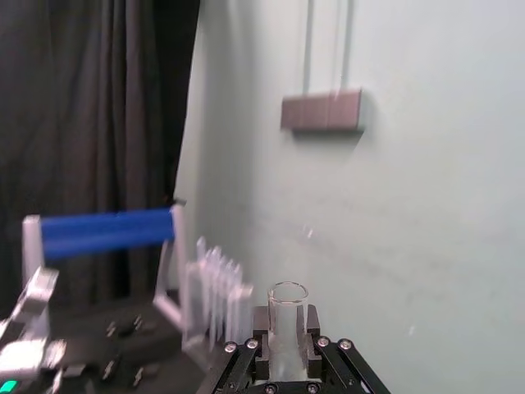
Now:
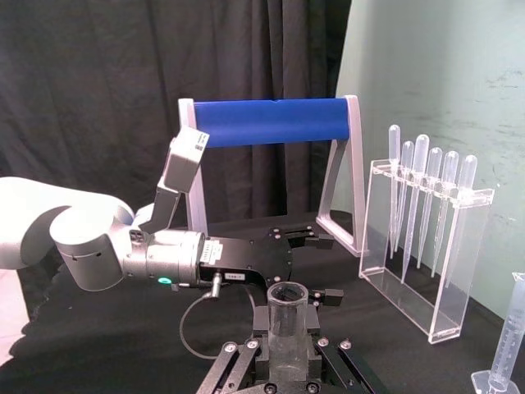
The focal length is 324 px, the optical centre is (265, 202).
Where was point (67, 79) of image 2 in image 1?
out of view
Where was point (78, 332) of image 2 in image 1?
out of view
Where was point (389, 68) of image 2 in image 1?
[217, 168]
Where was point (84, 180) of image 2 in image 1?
out of view
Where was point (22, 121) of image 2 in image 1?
out of view
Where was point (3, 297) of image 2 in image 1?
out of view
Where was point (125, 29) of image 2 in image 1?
out of view
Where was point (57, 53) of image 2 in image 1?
out of view
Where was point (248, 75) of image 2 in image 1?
[93, 168]
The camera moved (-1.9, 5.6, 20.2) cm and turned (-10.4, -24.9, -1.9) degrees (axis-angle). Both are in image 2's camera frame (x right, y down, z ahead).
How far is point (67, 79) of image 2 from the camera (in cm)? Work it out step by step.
In image 1: out of view, so can't triangulate
Estimated depth ~ 102.7 cm
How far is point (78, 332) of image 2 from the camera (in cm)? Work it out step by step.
In image 1: out of view, so can't triangulate
Estimated depth ~ 41.7 cm
